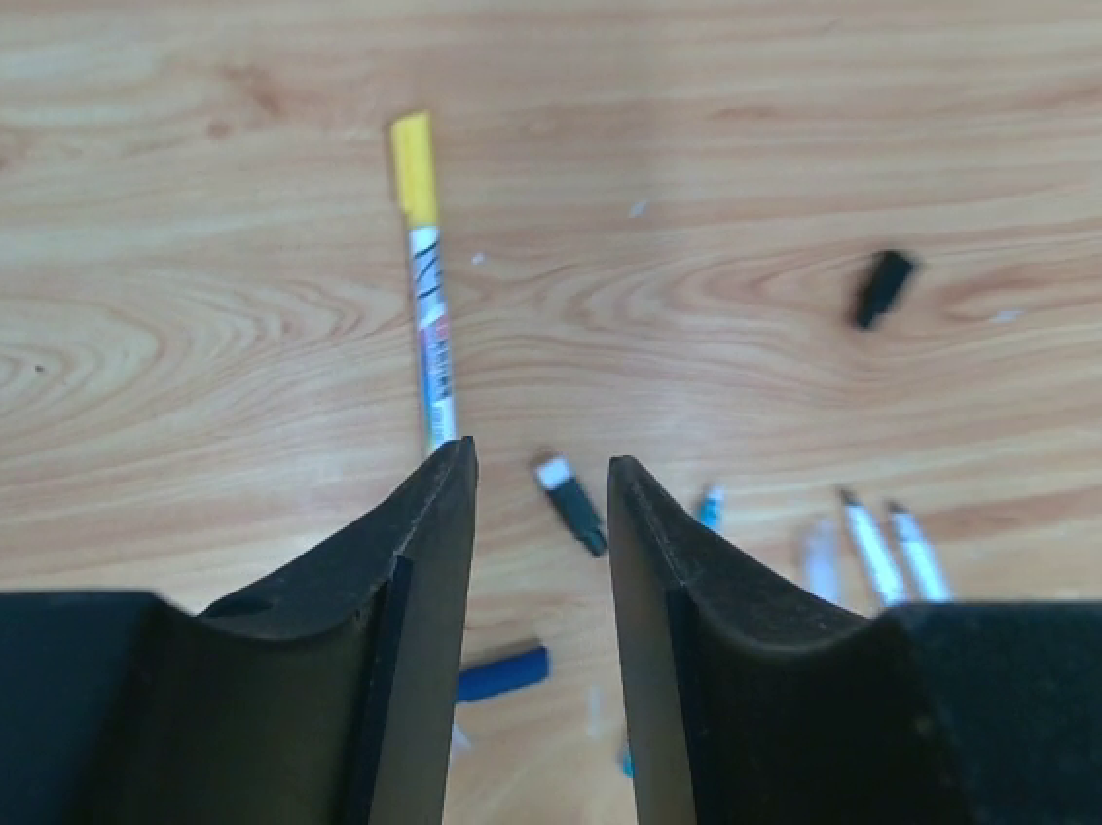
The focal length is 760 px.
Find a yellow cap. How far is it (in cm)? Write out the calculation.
Pixel: (409, 133)
Edge pixels: (408, 114), (420, 227)
Size in pixels = √((420 - 408)² + (227 - 114)²) = 114 px
Physical size ≈ 4.0 cm
Depth = focal length · physical size / size in pixels = 760 · 4.0 / 114 = 26.7 cm
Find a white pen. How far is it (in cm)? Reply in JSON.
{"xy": [916, 551], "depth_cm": 31.1}
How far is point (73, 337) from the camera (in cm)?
26.9
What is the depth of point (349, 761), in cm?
6.4
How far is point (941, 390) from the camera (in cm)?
31.6
